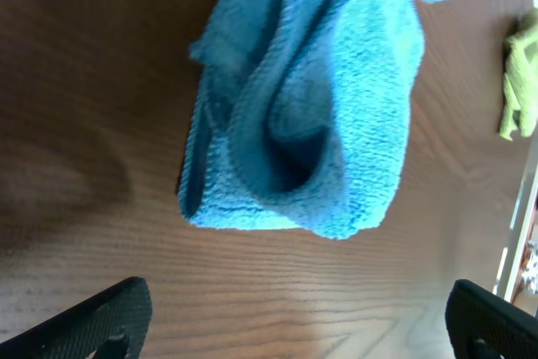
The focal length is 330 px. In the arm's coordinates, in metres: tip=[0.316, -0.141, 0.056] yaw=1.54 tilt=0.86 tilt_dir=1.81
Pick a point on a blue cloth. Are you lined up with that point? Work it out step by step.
Blue cloth: pixel (298, 140)
Where the gripper would land if lowered straight down: (173, 230)
Error right in the picture: about 0.026 m
Error up in the picture: about 0.041 m
Picture right, in the arm's axes = (cos(yaw), sin(yaw)) = (cos(1.54), sin(1.54)) = (0.031, 1.000)
Picture up, in the arm's axes = (-sin(yaw), cos(yaw)) = (-1.000, 0.031)
Move = error right * picture right + error up * picture up = 0.026 * (0.031, 1.000) + 0.041 * (-1.000, 0.031) = (-0.040, 0.027) m
Target = tip + move = (0.316, -0.141) + (-0.040, 0.027) = (0.276, -0.114) m
Distance to move = sqrt((-0.040)^2 + 0.027^2) = 0.048 m
Lined up (within 0.02 m)? 0.048 >= 0.02, so no
